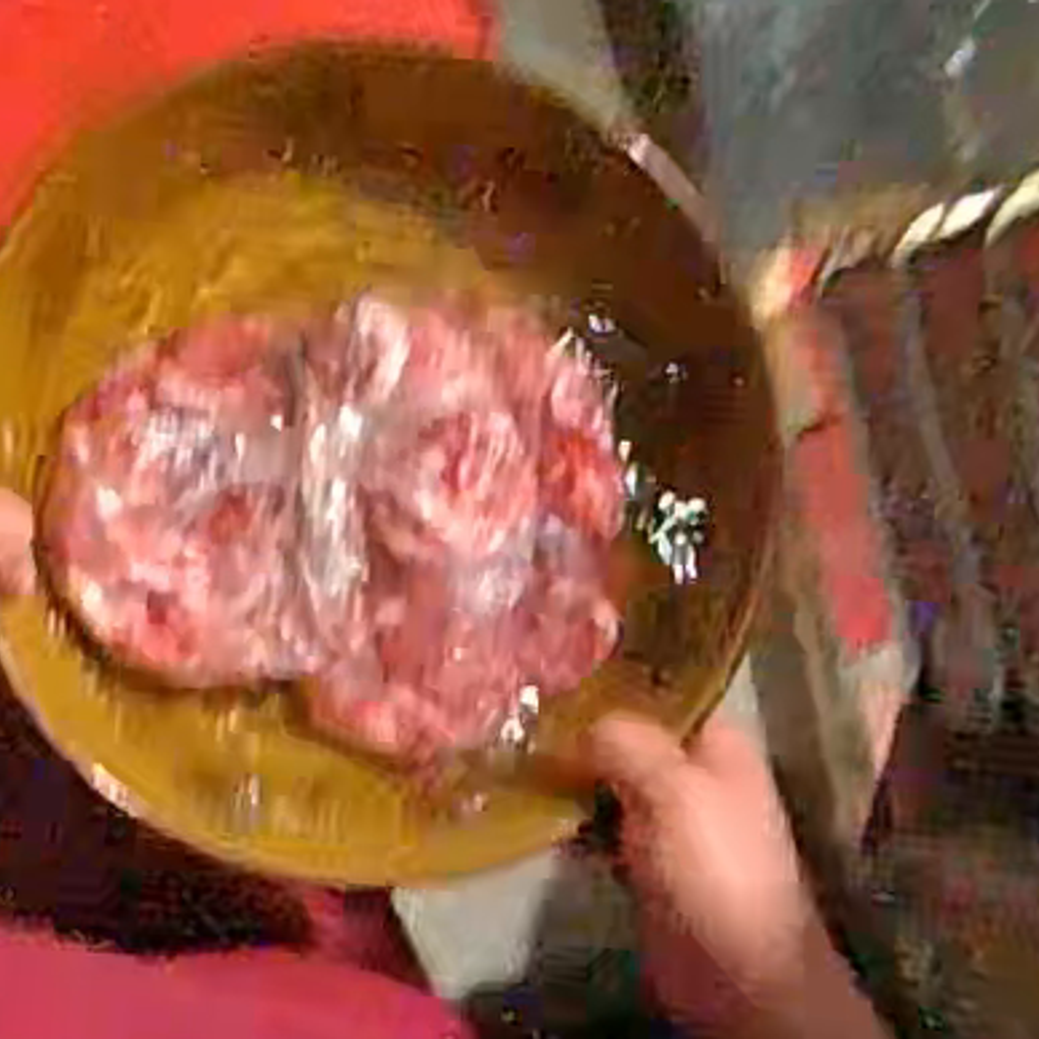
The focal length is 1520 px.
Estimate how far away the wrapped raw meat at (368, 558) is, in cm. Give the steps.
Edge pixels: (38, 525), (625, 525)
True span ≈ 18.9 cm
Span in pixels = 625 - 38 = 587 px
Depth = focal length × true span / span in pixels = 1520 × 18.9 / 587 = 48.9 cm
